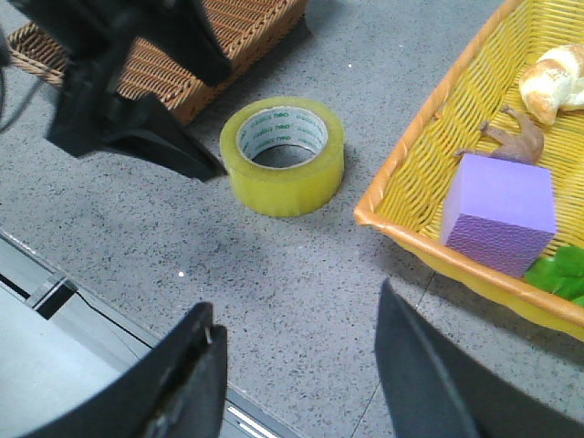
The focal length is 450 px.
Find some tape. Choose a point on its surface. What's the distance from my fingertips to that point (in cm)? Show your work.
Where the fingertips would meet: at (300, 331), depth ≈ 11.7 cm
Tape: at (293, 191), depth ≈ 37.7 cm
Forward = object depth - fingertip depth = 37.7 - 11.7 = 26.0 cm
Right of the fingertips ≈ 0.0 cm
Down from the fingertips ≈ -4.6 cm
Total distance = sqrt(forward^2 + right^2 + down^2) = sqrt(26.0^2 + 0.0^2 + (-4.6)^2) = 26.4 cm
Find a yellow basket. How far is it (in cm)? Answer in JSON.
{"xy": [402, 201], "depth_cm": 34.3}
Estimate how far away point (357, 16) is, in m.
0.598
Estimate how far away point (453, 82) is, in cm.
41.1
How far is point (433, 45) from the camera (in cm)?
55.0
